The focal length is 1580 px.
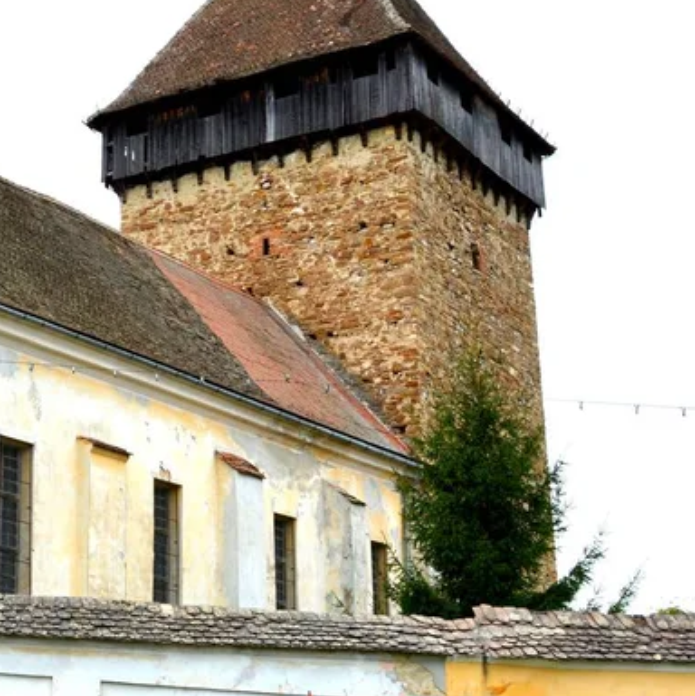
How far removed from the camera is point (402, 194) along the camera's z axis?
113 ft

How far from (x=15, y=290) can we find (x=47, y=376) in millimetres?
1393

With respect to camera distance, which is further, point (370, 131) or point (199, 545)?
point (370, 131)

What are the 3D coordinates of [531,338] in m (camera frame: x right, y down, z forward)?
(4.49, -0.22, 38.88)

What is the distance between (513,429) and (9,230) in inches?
340

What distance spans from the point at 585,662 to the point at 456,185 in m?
23.8

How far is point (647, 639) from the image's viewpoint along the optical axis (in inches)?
539

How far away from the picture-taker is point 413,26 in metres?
35.1

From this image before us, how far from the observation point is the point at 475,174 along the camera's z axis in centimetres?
3749

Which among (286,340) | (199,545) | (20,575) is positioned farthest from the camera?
(286,340)

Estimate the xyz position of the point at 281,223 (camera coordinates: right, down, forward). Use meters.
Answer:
(-1.48, -2.79, 35.37)

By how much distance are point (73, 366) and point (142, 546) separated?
9.86ft

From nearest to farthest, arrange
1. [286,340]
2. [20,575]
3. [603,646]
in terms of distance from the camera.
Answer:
[603,646] < [20,575] < [286,340]

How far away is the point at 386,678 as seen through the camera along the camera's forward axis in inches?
545

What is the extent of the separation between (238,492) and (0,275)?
5.57 m

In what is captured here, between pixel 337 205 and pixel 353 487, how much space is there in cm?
778

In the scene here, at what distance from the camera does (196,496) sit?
25.3 metres

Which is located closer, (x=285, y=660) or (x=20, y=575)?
(x=285, y=660)

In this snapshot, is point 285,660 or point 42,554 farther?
point 42,554

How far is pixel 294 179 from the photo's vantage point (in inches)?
1394

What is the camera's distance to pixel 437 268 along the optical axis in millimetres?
34936

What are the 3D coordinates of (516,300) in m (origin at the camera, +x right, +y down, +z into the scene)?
(4.10, -1.14, 38.56)

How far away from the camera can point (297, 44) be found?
117 feet
